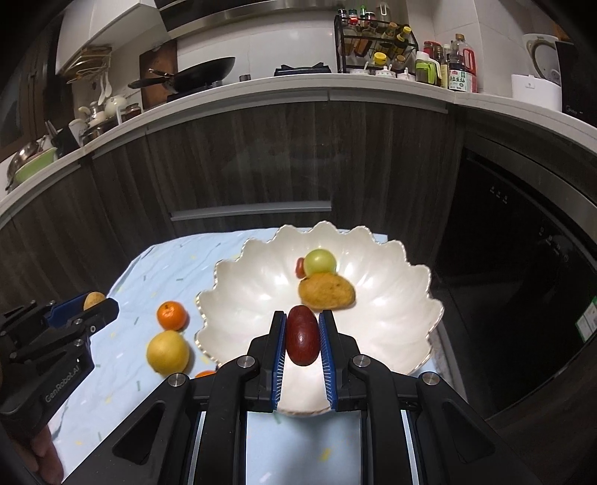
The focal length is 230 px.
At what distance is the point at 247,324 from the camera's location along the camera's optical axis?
0.960 ft

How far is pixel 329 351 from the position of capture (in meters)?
0.082

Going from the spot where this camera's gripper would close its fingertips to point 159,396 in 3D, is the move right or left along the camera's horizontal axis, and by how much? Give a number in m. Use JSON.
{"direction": "left", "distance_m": 0.045}

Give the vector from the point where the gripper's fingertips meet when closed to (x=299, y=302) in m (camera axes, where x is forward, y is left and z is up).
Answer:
(0.194, 0.005, -0.028)

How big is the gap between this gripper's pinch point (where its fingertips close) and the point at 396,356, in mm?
159

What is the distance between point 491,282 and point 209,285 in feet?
2.157

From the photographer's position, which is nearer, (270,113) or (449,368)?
(270,113)

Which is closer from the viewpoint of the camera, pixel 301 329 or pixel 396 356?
pixel 301 329

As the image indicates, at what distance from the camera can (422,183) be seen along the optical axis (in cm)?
63.7

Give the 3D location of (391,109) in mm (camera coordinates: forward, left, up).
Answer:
(506, -248, 410)

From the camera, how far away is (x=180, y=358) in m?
0.230

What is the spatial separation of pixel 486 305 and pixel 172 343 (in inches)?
27.52

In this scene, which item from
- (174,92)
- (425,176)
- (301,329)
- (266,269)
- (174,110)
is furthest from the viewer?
(174,92)

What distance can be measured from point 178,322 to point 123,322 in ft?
0.438

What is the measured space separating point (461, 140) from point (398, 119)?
0.211 meters

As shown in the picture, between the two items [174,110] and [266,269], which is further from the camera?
[174,110]

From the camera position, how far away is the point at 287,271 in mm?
366

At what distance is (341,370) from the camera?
7.0cm

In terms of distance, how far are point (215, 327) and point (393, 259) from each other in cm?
25.3

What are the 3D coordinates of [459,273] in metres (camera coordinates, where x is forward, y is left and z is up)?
(0.617, -0.509, -0.052)

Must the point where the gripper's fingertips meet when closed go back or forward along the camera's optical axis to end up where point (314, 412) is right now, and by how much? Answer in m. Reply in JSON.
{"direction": "forward", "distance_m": 0.021}

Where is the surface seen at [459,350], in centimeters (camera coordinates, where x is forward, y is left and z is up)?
(57.4, -51.6, -30.6)

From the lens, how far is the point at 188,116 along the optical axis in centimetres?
53.4

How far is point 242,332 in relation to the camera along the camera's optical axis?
0.279m

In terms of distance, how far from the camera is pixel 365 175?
64.3 centimetres

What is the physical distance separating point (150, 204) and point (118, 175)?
0.645 feet

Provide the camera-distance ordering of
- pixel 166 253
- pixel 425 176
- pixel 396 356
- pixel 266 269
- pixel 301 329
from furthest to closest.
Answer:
1. pixel 425 176
2. pixel 166 253
3. pixel 266 269
4. pixel 396 356
5. pixel 301 329
